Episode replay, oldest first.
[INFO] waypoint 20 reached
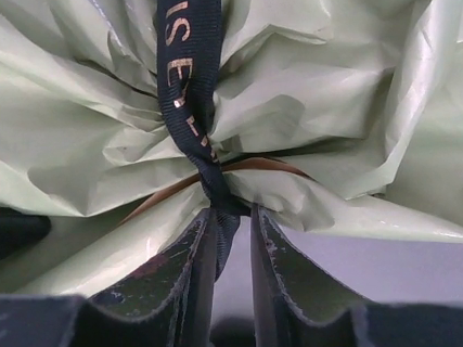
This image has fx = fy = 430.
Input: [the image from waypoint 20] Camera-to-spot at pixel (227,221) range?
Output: 6.0 inches
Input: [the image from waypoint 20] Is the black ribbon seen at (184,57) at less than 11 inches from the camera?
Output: yes
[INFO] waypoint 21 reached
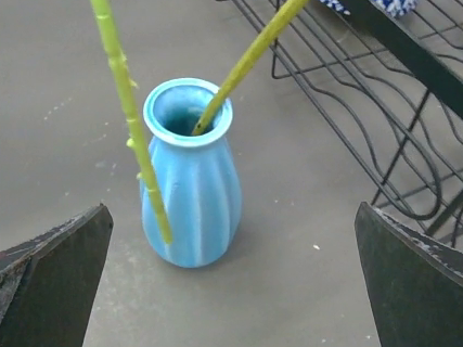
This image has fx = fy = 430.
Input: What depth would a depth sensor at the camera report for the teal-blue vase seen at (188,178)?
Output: 7.7 inches
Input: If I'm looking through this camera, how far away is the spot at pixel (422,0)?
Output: 17.0 inches
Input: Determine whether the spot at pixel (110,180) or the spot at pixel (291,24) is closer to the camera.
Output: the spot at pixel (110,180)
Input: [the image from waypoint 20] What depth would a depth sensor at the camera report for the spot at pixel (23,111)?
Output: 5.1 inches
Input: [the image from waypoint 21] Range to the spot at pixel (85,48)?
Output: 15.3 inches
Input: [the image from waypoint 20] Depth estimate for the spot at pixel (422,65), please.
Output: 3.6 inches
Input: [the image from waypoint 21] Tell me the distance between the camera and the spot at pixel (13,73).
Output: 14.4 inches
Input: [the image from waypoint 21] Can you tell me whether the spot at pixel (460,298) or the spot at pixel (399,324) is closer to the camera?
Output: the spot at pixel (460,298)
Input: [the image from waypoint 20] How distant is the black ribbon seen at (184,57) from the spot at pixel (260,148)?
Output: 1.5 inches
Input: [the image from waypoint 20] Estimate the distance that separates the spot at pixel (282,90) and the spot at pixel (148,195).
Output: 2.6 inches
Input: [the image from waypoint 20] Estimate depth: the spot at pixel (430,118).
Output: 4.8 inches
